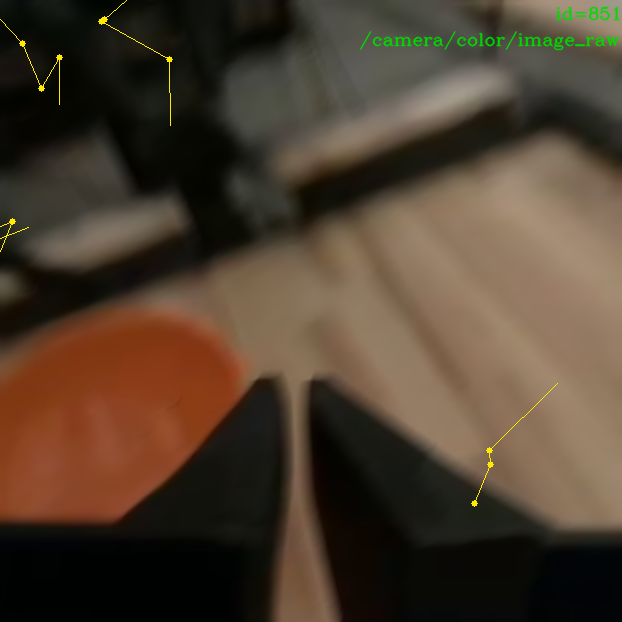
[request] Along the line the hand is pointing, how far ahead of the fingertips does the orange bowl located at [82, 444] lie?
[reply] Approx. 0.255 m.
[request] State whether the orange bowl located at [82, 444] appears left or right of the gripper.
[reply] Confirmed: left.
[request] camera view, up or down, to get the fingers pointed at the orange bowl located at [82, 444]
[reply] Down in the wrist-cam view.
